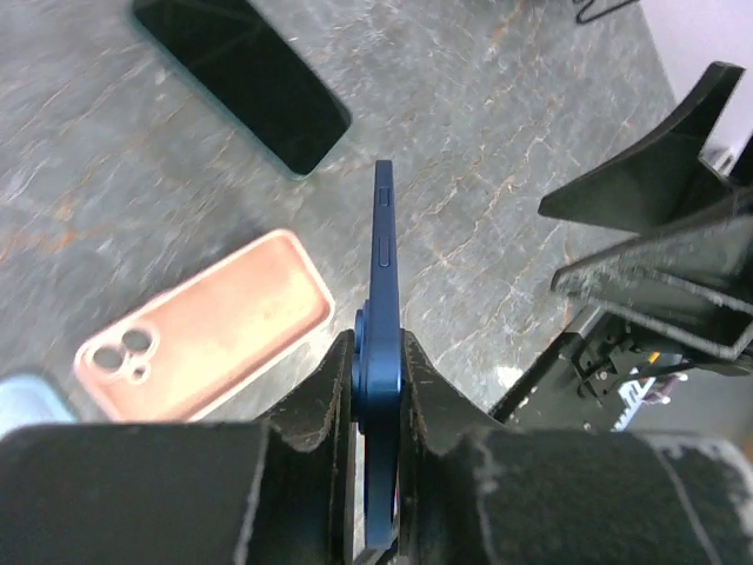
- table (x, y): column 530, row 141
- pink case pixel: column 207, row 331
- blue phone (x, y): column 382, row 271
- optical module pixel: no optical module in view
